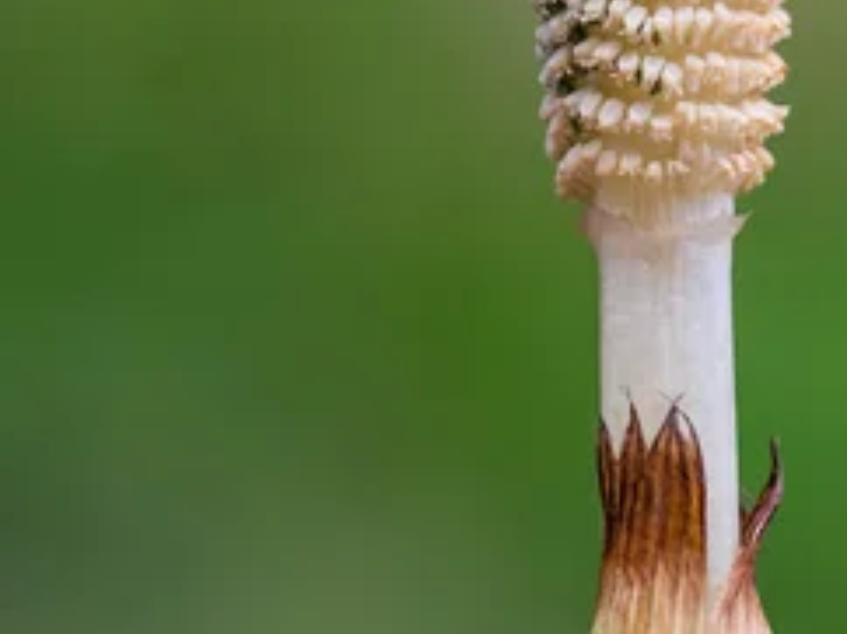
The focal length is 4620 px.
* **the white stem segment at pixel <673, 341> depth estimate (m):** 0.18
